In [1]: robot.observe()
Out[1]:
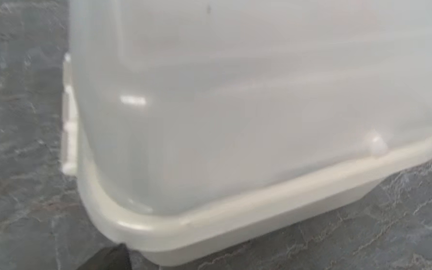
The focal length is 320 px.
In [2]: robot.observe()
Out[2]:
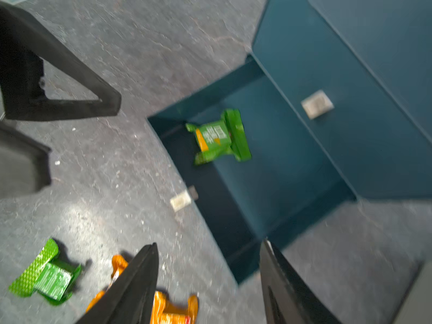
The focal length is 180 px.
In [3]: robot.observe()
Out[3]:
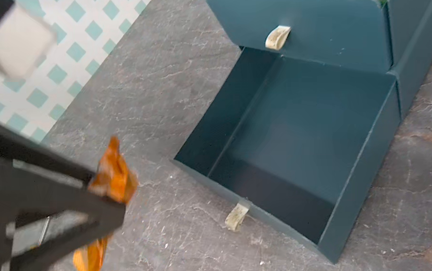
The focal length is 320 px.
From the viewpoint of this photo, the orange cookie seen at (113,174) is 21.8 centimeters away.
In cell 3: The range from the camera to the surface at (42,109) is 72.4 centimeters.
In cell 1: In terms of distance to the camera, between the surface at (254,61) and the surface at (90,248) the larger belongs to the surface at (90,248).
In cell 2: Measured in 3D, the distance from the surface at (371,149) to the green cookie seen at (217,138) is 15.2 centimeters.
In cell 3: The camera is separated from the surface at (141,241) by 40.8 centimeters.
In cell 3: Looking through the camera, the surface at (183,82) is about 53.8 centimeters away.
